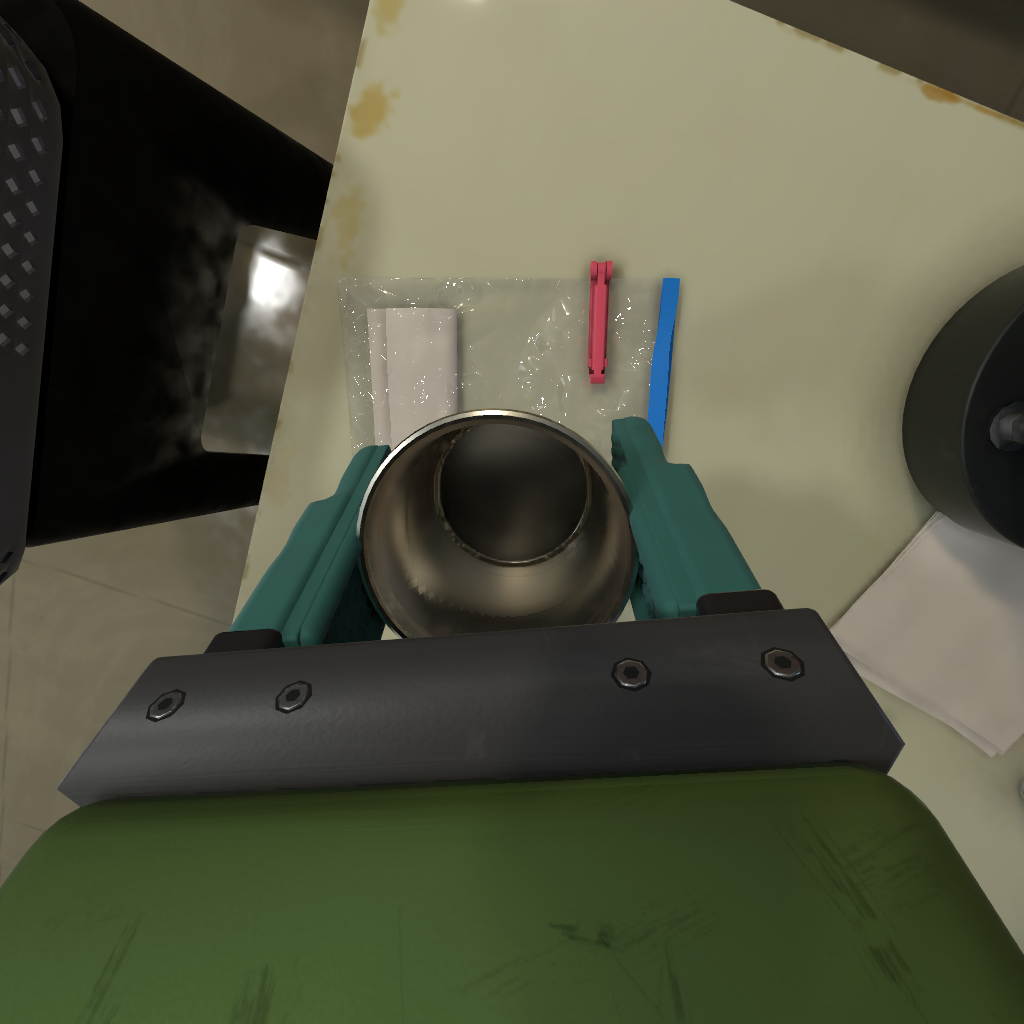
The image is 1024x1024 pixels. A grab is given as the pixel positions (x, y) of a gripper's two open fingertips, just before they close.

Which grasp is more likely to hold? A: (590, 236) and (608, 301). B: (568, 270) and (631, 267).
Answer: B

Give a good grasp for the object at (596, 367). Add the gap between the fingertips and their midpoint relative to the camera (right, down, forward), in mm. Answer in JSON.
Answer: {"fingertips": [[575, 317], [625, 313]], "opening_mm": 30, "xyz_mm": [53, -118, 295]}

